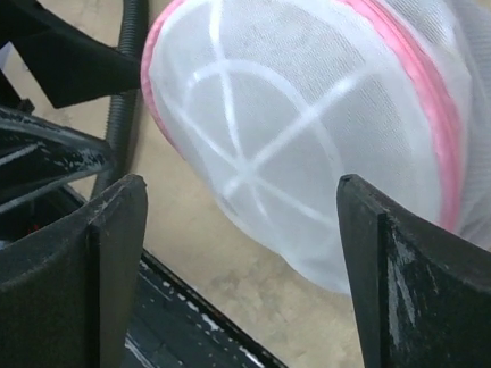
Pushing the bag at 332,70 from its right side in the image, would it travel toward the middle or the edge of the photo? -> The middle
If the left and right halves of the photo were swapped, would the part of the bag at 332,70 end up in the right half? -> No
